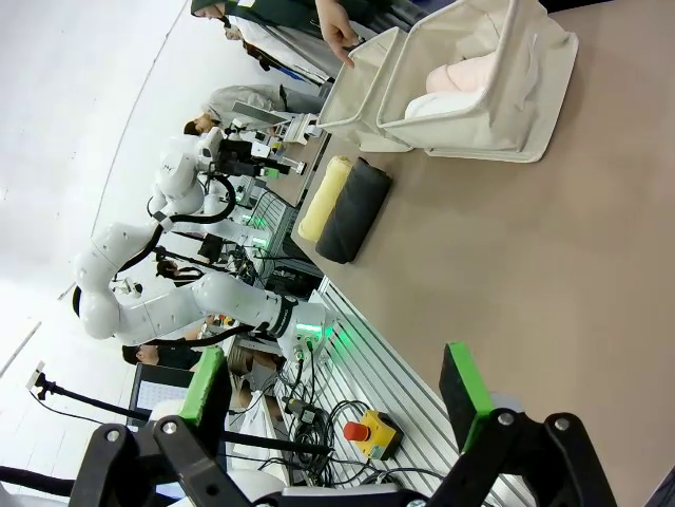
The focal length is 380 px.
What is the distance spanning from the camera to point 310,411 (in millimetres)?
990

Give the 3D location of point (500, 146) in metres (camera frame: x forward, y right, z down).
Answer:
(0.421, 0.194, -0.138)

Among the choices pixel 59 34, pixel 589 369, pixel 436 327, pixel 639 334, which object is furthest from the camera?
pixel 59 34

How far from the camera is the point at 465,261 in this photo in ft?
1.666

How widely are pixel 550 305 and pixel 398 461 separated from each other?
1.571ft

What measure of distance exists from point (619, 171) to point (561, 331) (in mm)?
180

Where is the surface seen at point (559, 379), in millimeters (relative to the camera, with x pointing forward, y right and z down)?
(326, 219, 117)

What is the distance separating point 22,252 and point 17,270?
0.757 ft

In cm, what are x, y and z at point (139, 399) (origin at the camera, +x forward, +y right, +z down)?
(114.7, -68.4, 47.4)

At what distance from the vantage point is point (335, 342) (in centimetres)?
105.2

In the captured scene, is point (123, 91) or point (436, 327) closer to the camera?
point (436, 327)

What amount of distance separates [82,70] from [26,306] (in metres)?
2.629

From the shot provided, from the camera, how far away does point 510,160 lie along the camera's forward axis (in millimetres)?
462

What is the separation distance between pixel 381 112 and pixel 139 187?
401.9 cm

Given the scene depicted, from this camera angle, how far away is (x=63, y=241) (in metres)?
3.673

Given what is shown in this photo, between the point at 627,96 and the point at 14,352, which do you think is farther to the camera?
the point at 14,352

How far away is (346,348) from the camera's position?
3.282 feet

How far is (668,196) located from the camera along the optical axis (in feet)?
0.869

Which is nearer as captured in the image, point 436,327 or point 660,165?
point 660,165

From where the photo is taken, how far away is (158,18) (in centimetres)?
334.3

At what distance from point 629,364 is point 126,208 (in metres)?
4.533

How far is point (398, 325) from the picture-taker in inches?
23.58

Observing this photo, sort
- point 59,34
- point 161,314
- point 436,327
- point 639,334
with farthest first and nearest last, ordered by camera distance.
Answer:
point 59,34
point 161,314
point 436,327
point 639,334
